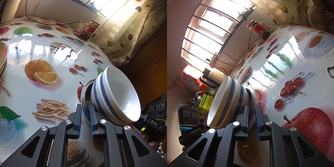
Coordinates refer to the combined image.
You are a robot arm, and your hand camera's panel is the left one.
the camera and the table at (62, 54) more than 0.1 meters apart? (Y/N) Y
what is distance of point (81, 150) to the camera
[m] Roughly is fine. approximately 0.11 meters
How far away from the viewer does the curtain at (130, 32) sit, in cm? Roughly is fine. approximately 49 centimeters
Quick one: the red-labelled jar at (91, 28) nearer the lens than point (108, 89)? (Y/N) N
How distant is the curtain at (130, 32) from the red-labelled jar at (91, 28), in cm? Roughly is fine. approximately 39 centimeters
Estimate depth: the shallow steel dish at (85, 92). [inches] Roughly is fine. approximately 5 inches
